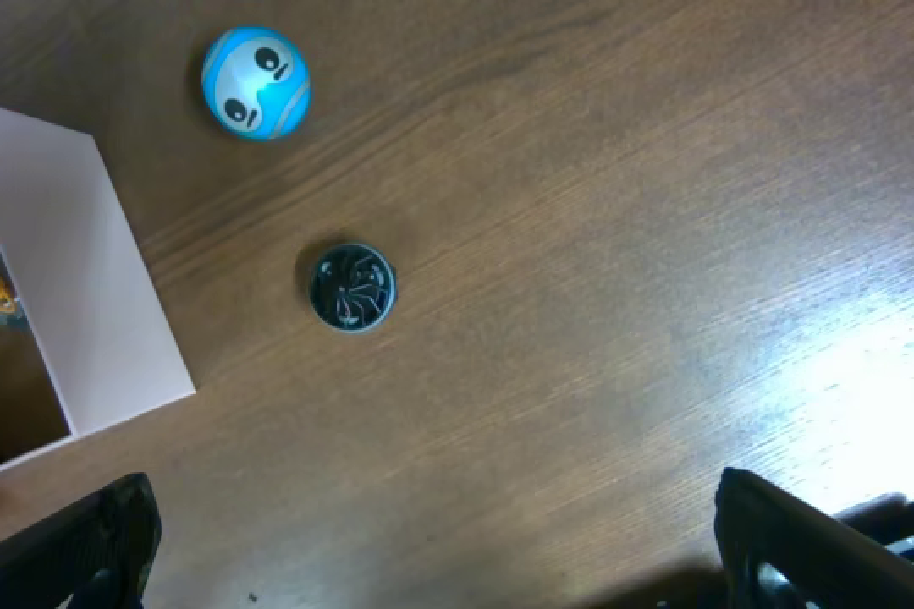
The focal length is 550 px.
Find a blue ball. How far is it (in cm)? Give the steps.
Position in the image: (254, 76)
Opposite edges: (202, 83), (308, 83)
Span in pixels = 308 − 202 = 106 px
Actual span ≈ 5.7 cm
Distance from the camera = focal length × actual span ÷ span in pixels = 550 × 5.7 ÷ 106 = 29.6 cm
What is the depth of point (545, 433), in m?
0.33
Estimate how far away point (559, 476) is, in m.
0.33
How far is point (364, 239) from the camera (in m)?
0.34
